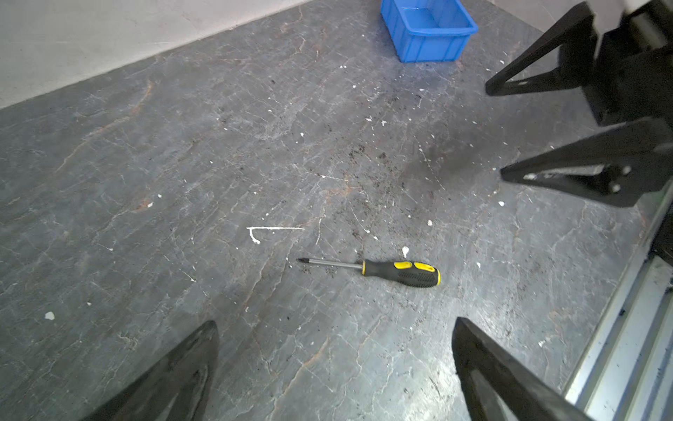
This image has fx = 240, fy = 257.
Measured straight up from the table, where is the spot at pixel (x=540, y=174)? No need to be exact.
Relative to the table, the height of the spot at pixel (x=540, y=174) is 139 millimeters.

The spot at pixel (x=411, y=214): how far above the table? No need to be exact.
Relative to the table, the height of the spot at pixel (x=411, y=214) is 0 millimeters.

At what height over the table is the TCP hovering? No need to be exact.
To bring its tips level with the table, the hand must descend 174 millimeters.

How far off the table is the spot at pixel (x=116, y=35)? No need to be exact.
Measured up from the table, the spot at pixel (x=116, y=35) is at 37 millimeters.

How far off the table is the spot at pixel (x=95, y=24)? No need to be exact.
Relative to the table, the height of the spot at pixel (x=95, y=24) is 56 millimeters.

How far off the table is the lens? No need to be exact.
The camera is 280 millimeters above the table.

